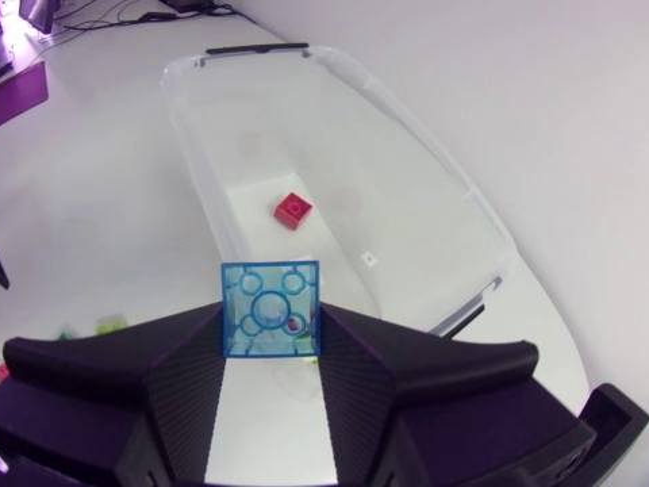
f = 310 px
**Estimate the camera's range to the spot at 47,107.
(A) 357 millimetres
(B) 244 millimetres
(C) 523 millimetres
(D) 166 millimetres**
A

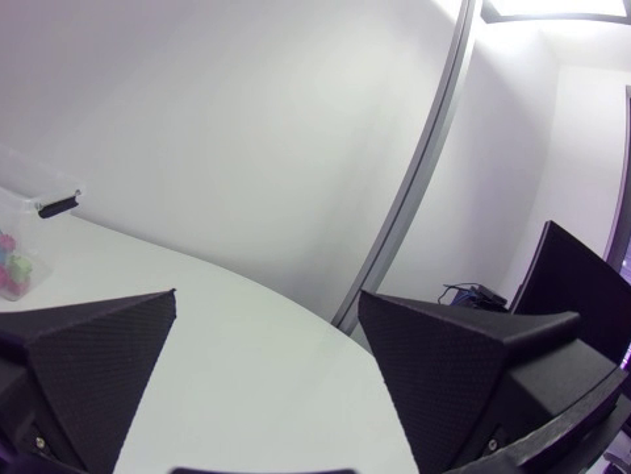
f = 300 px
**Estimate the camera's range to the spot at 191,148.
(A) 709 millimetres
(B) 1464 millimetres**
A

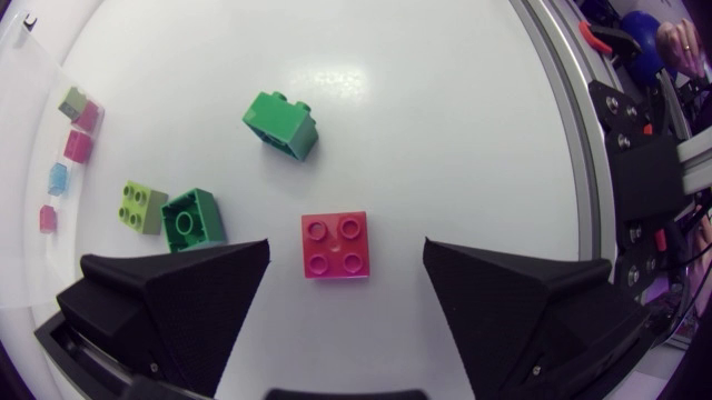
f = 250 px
**Estimate the camera's range to the spot at 532,98.
(A) 602 millimetres
(B) 299 millimetres
(C) 149 millimetres**
C

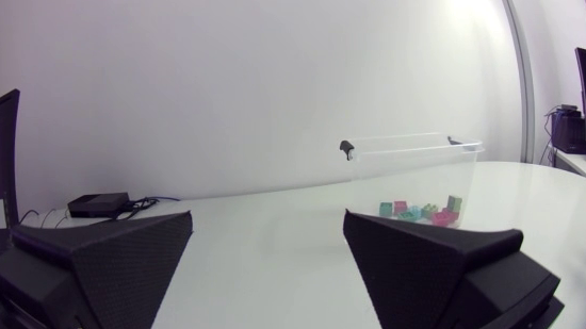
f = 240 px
**Estimate the camera's range to the spot at 461,147.
(A) 164 millimetres
(B) 75 millimetres
(C) 361 millimetres**
C

